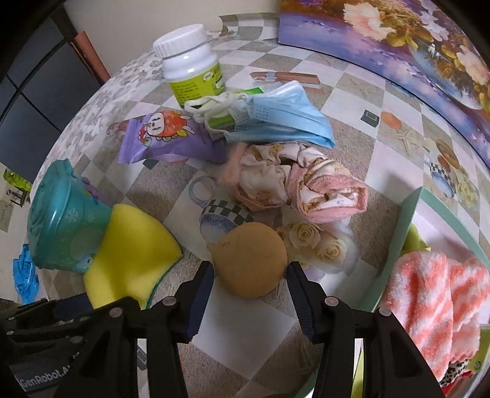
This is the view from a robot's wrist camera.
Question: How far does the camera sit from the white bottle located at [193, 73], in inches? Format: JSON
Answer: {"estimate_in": 5.2}

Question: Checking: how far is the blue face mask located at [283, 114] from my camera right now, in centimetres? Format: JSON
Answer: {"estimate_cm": 12.2}

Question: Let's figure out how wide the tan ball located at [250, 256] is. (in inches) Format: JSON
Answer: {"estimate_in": 1.9}

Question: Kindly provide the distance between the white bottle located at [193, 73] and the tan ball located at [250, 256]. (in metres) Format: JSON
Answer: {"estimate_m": 0.168}

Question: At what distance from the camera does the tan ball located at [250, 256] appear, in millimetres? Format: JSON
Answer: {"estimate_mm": 118}

